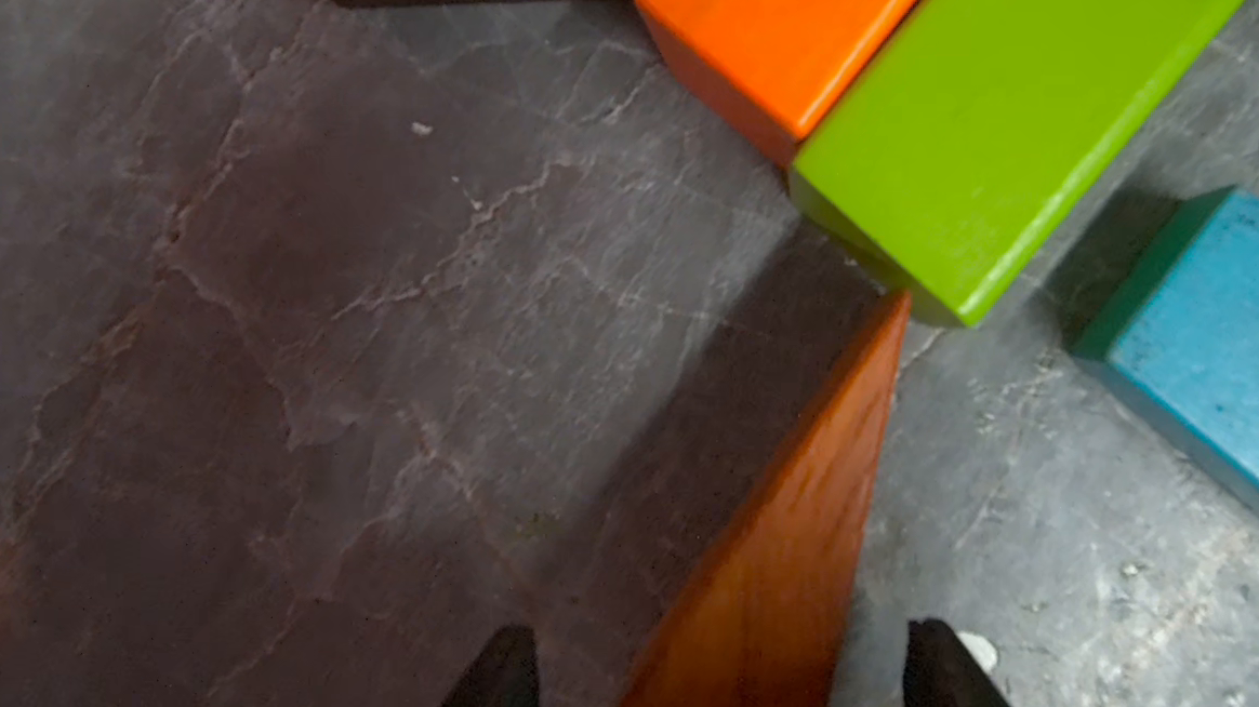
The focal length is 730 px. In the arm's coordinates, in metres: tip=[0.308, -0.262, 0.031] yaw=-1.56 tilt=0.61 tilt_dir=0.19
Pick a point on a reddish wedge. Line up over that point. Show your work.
Reddish wedge: pixel (759, 570)
Going straight down, the gripper lands at: (722, 660)
Offset right in the image ≈ 0.005 m
Offset up in the image ≈ 0.014 m
Image right, in the arm's axes = (cos(yaw), sin(yaw)) = (cos(-1.56), sin(-1.56)) = (0.011, -1.000)
Image up, in the arm's axes = (-sin(yaw), cos(yaw)) = (1.000, 0.011)
Move = offset right × image right + offset up × image up = 0.005 × (0.011, -1.000) + 0.014 × (1.000, 0.011) = (0.014, -0.005) m
Goal = tip + move = (0.308, -0.262) + (0.014, -0.005) = (0.322, -0.267) m
Distance to move = √(0.014² + (-0.005)²) = 0.015 m
Already lined up (within 0.02 m)? 0.015 < 0.02, so yes
